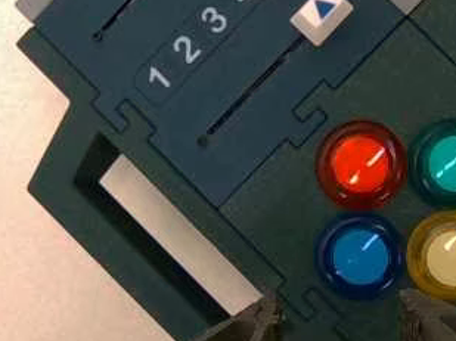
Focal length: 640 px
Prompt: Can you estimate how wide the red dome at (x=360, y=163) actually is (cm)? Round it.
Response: It's about 3 cm across.

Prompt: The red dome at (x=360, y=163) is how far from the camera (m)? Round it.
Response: Around 0.23 m.

